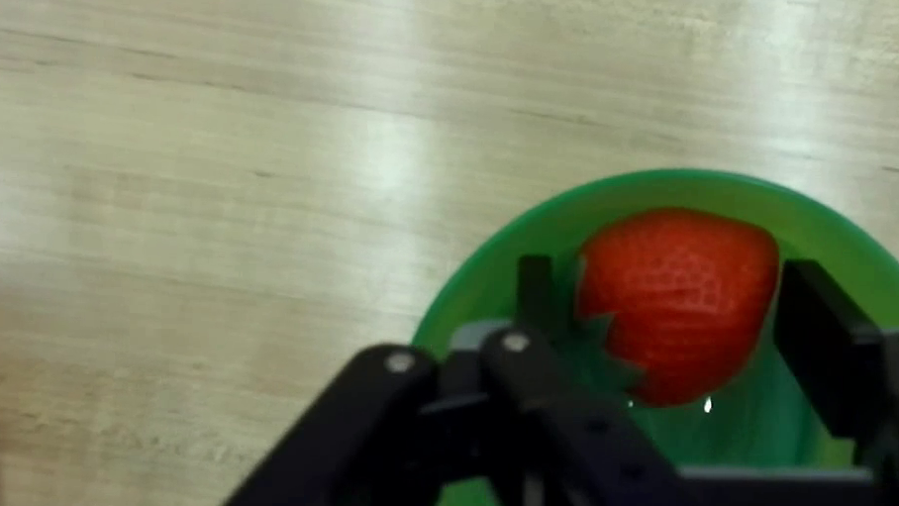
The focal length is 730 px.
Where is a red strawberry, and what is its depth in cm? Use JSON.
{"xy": [680, 276], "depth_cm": 15.6}
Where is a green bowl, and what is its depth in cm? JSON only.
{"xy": [750, 442], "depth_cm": 18.3}
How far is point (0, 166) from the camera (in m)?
0.195
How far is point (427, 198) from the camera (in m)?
0.194
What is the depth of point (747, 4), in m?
0.194
